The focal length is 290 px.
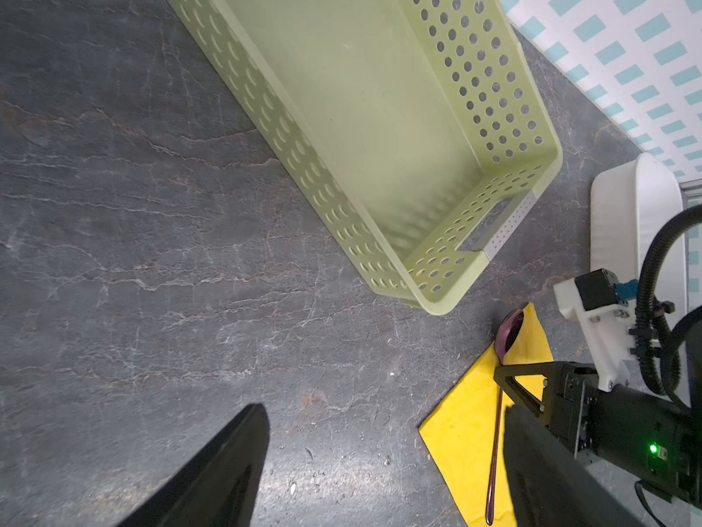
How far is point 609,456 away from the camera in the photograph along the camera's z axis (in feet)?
0.673

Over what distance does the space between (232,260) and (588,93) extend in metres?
0.623

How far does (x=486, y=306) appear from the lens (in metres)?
0.315

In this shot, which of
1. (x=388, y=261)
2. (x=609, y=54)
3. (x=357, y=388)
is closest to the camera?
(x=388, y=261)

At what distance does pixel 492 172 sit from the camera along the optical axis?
0.309m

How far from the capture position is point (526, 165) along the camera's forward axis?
10.74 inches

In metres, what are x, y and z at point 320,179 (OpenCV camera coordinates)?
(-0.019, -0.051, 0.193)

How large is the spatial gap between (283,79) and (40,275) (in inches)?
7.53

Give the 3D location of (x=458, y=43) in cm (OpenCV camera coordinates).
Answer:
(10.2, -19.3, 26.1)

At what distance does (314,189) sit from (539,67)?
0.393 m

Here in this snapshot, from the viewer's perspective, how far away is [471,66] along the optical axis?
26.5 cm

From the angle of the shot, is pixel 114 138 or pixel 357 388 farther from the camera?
pixel 357 388

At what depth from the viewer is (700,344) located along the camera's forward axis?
0.147 meters

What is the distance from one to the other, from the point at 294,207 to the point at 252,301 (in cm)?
7.3

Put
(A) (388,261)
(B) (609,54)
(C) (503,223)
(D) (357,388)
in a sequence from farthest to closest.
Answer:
(B) (609,54), (D) (357,388), (C) (503,223), (A) (388,261)

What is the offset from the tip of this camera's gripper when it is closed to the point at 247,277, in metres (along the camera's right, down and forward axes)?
(-0.083, -0.039, 0.128)

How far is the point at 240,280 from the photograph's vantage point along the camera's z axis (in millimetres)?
221

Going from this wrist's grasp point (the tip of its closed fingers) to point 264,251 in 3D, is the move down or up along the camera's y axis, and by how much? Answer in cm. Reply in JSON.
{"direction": "up", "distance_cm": 5.7}

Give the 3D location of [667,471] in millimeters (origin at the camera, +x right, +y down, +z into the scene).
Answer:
(208, 128, 174)

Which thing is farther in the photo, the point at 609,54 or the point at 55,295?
the point at 609,54

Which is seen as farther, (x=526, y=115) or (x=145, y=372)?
(x=526, y=115)

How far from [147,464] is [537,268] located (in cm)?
40.9

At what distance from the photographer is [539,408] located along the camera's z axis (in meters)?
0.264

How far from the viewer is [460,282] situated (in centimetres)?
19.2

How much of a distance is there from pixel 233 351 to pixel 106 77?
18.0cm

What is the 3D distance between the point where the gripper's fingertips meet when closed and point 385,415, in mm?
183

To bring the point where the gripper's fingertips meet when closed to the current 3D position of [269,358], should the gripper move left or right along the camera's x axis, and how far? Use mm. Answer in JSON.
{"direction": "left", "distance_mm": 68}
